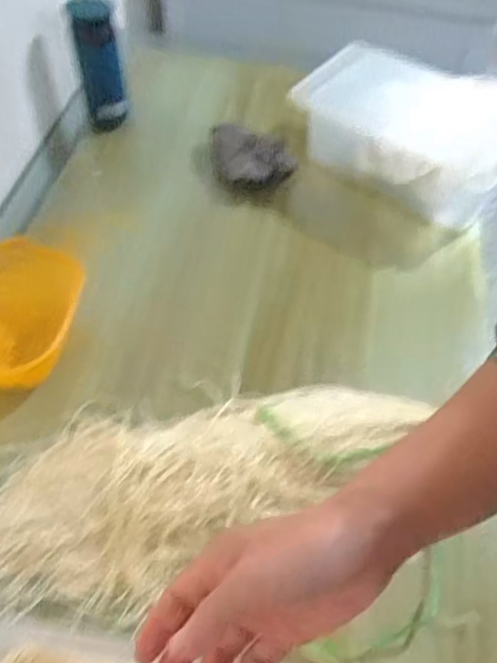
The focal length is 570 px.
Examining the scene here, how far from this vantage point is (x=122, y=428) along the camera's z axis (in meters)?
0.57

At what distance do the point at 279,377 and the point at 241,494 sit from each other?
29.4cm

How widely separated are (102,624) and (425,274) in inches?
21.12

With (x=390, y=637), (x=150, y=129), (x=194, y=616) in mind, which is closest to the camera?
(x=194, y=616)

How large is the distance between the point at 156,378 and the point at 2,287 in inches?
8.98

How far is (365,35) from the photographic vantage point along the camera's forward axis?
47.31 inches

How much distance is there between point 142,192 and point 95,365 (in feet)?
0.89

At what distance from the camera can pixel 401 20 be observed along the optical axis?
115.2cm

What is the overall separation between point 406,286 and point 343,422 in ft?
0.84

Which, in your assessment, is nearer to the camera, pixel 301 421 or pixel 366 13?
pixel 301 421

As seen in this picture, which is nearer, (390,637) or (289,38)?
(390,637)

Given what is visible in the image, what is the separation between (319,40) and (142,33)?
14.45 inches

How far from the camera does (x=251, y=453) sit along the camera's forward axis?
52.3cm

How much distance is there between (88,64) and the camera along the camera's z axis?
84.7cm

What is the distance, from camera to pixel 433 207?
2.575 feet

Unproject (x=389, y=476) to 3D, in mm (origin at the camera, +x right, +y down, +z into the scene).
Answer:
(72, 74, 284)

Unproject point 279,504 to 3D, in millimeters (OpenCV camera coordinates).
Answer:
(28, 158, 513)

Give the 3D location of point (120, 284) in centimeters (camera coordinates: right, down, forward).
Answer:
(-17.5, -6.5, 78.8)

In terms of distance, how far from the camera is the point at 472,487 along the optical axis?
283 millimetres

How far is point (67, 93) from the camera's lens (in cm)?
87.1

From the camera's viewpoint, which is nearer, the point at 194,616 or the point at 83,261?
the point at 194,616

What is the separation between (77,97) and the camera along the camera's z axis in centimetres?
87.6

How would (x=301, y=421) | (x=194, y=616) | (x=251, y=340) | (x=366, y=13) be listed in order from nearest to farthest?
(x=194, y=616) < (x=301, y=421) < (x=251, y=340) < (x=366, y=13)
